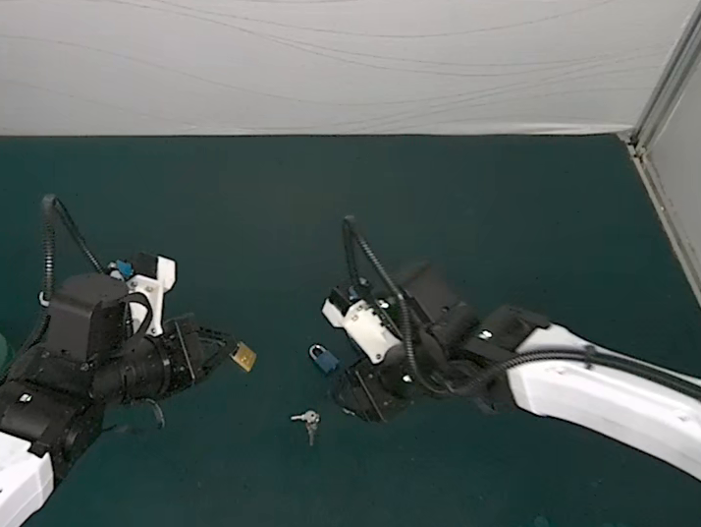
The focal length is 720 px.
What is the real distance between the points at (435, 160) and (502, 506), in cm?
57.0
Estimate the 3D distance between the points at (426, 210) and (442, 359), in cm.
51.1
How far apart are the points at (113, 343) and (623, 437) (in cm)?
41.9
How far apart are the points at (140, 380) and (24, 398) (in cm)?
12.0
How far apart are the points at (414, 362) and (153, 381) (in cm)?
24.7
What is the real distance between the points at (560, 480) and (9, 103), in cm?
100.2
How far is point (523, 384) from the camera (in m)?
0.585
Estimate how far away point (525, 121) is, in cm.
123.1
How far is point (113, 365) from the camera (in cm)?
65.9
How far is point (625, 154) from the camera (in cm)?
124.7
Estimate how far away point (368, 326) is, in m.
0.785
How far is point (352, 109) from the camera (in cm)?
124.7
